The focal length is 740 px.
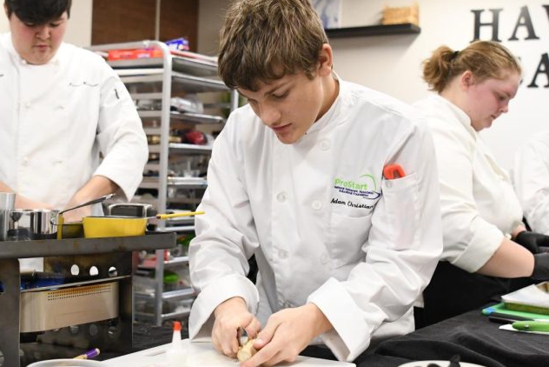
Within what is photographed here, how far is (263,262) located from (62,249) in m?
0.56

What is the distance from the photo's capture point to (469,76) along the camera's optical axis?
254cm

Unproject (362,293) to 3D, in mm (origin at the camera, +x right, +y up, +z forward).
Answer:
(180, -225, 1521)

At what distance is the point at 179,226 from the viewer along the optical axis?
495 cm

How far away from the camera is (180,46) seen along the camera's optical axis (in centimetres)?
479

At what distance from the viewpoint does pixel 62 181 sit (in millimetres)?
2574

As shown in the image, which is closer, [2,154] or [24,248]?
[24,248]

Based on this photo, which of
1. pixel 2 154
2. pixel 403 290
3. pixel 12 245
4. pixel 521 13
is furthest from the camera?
pixel 521 13

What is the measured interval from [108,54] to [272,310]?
11.5 feet

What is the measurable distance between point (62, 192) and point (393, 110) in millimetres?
1362

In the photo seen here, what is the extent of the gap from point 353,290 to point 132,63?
3.52 metres

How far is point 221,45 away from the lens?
59.7 inches

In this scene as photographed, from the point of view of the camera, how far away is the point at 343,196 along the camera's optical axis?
5.39ft

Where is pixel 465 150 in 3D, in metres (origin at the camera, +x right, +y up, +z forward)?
(0.61, 0.10, 2.36)

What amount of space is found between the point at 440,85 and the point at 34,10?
4.59 feet

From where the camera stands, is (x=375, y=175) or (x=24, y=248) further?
(x=375, y=175)

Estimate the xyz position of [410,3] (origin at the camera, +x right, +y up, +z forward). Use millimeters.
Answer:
(1278, 1686, 6932)

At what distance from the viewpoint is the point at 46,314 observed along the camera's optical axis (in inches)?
55.8

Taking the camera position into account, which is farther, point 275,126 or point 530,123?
point 530,123

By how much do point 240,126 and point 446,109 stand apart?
0.95 meters

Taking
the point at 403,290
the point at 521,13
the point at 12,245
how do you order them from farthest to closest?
the point at 521,13 > the point at 403,290 > the point at 12,245

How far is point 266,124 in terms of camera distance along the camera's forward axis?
5.16 ft

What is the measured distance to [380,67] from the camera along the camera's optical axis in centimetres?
715
